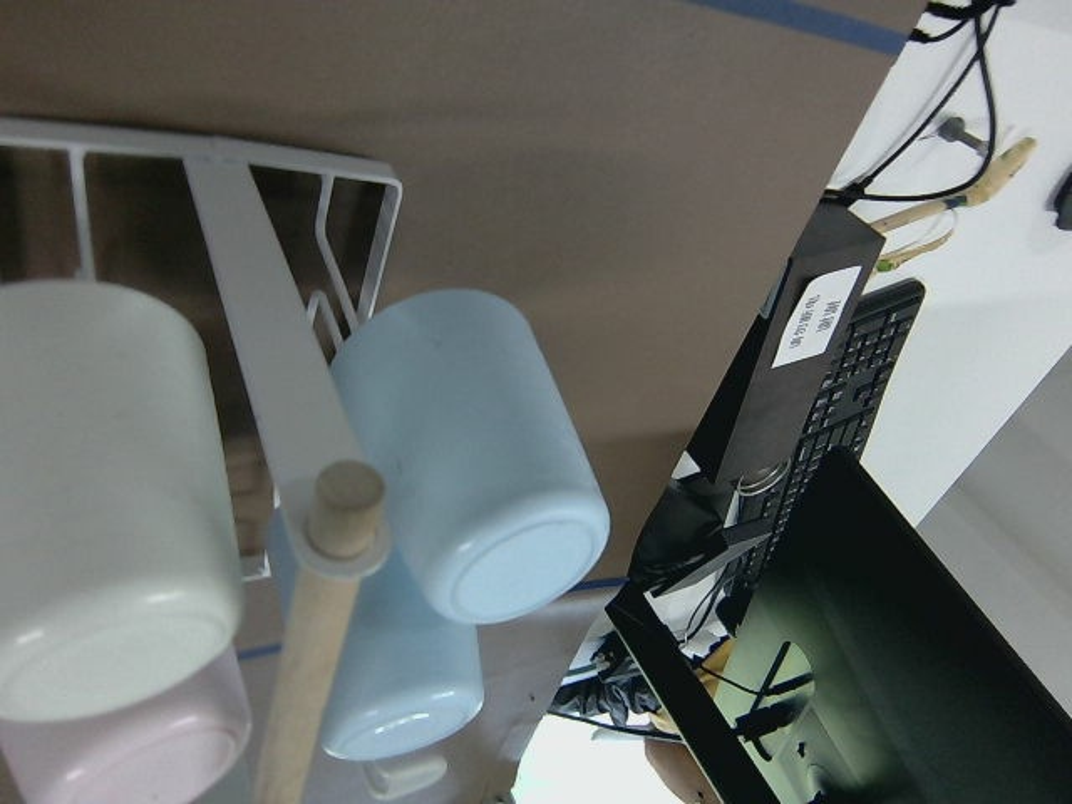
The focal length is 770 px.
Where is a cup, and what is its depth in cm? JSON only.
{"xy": [121, 582], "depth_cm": 15.7}
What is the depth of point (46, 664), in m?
0.155
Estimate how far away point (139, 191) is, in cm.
25.9
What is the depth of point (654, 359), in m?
0.444
